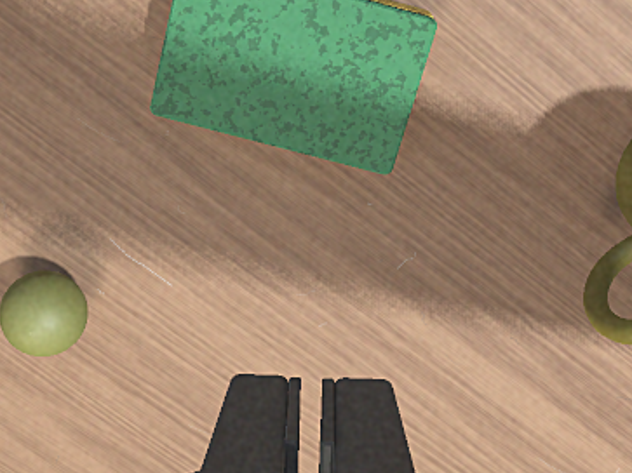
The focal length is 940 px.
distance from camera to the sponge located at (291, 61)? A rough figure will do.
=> 15 in
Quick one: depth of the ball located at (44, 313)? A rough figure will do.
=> 16 in
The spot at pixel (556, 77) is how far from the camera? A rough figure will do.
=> 16 in
